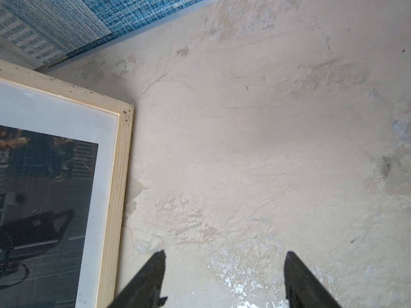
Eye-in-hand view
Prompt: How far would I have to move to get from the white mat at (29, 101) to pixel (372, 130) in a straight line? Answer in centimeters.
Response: 40.6 cm

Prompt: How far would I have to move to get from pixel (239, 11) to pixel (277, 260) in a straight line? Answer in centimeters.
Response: 33.4 cm

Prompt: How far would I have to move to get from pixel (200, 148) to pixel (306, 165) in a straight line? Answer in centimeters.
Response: 13.9 cm

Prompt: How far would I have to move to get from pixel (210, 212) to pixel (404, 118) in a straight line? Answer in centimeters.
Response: 24.2 cm

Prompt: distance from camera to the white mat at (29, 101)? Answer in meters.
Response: 0.256 m

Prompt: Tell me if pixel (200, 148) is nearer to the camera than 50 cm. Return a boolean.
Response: true

